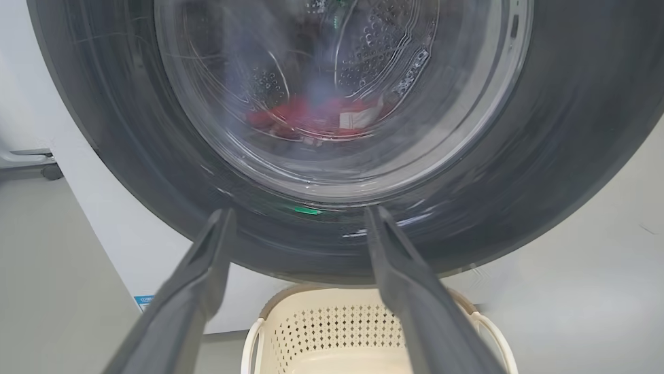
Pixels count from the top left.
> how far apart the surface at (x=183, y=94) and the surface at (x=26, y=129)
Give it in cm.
100.4
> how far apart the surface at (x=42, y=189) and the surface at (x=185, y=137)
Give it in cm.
93.5
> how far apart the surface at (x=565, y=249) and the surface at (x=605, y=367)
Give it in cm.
26.3
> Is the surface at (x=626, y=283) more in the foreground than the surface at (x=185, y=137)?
Nope
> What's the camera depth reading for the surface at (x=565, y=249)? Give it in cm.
73.4
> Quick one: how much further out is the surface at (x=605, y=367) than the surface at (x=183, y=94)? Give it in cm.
21.0
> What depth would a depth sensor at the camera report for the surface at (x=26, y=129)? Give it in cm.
91.1
